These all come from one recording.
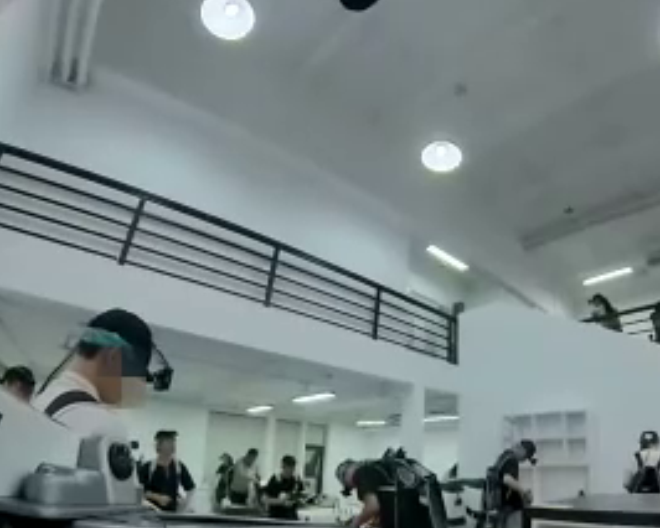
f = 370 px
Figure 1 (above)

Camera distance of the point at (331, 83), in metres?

About 4.33 metres from the camera.

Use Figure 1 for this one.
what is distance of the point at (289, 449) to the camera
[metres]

Approximately 5.79 metres.

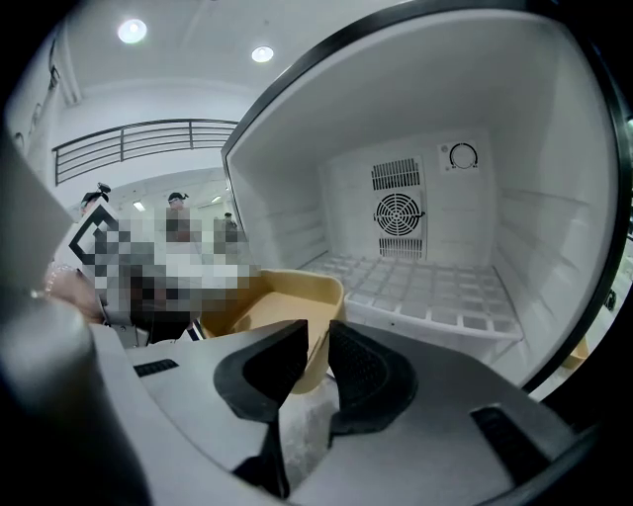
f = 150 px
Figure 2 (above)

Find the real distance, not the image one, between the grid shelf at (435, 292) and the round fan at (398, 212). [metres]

The distance is about 0.15 metres.

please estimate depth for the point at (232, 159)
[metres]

Roughly 0.19 metres from the viewpoint.

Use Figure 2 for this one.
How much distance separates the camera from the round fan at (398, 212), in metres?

Roughly 0.25 metres from the viewpoint.

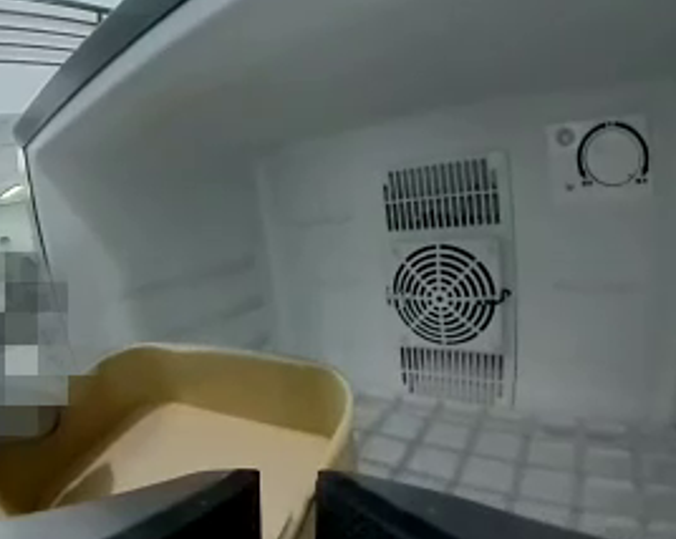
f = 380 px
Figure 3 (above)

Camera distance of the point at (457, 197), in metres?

Estimated at 0.28 metres.

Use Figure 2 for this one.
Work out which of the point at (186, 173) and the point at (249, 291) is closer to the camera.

The point at (249, 291) is closer.

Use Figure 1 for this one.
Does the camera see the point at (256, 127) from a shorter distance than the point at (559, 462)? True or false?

False.

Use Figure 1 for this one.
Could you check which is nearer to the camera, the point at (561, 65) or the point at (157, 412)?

The point at (561, 65) sits closer.

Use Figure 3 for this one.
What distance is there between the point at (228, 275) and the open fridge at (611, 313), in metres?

My estimate is 0.30 metres.

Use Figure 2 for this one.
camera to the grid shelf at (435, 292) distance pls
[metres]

Somewhere near 0.16 metres.

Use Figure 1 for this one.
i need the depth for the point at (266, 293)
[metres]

About 4.32 metres from the camera.

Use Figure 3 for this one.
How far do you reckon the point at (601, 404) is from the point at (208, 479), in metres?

About 0.28 metres apart.

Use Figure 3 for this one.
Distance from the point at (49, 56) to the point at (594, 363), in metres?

I'd say 4.53 metres.

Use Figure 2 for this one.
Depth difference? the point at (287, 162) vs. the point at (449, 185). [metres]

The point at (287, 162) is farther by 0.08 metres.

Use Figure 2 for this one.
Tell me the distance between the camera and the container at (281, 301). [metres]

It's roughly 0.18 metres from the lens.

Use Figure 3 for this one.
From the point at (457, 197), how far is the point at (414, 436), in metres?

About 0.17 metres.

